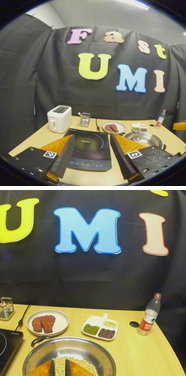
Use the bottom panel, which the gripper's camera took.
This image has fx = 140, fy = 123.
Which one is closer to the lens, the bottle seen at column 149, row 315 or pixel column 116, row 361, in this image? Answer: Going with pixel column 116, row 361.
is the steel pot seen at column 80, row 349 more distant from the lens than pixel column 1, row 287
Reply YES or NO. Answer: NO
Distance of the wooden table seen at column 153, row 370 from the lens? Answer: 37.4 centimetres.
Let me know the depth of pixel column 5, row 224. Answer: Its depth is about 57.9 centimetres.
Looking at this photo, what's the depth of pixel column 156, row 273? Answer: Around 76.6 centimetres.
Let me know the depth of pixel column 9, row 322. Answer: Roughly 56.7 centimetres from the viewpoint.
